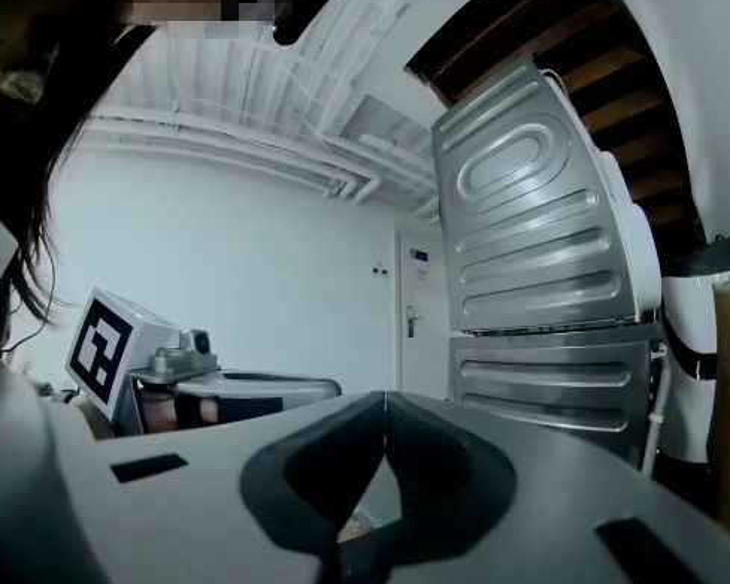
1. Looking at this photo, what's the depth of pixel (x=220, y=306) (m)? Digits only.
1.57
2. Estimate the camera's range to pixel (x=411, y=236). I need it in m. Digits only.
2.48
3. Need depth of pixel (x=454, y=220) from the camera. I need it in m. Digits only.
0.64
